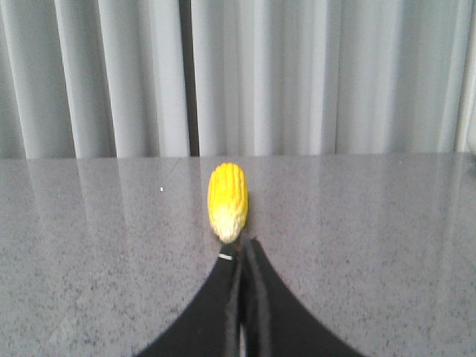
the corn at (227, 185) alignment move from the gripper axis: left 1.5 cm, down 9.9 cm
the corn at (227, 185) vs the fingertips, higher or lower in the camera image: higher
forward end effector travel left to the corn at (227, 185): 30.3 cm
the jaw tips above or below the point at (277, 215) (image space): below
